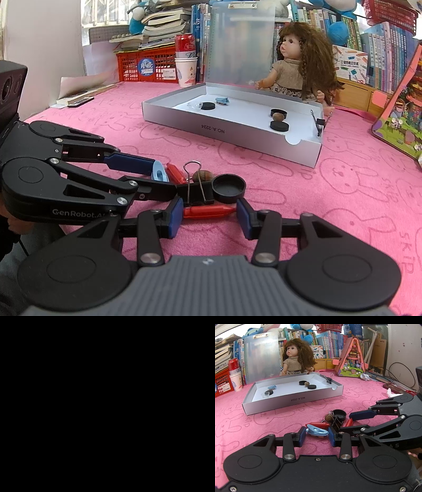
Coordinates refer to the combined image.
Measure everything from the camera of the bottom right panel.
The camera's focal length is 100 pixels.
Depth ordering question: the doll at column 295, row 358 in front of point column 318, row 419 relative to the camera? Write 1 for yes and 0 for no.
0
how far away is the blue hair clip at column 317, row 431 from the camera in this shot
6.2 in
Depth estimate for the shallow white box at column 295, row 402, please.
9.9 in
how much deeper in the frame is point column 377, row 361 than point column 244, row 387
9.5 in
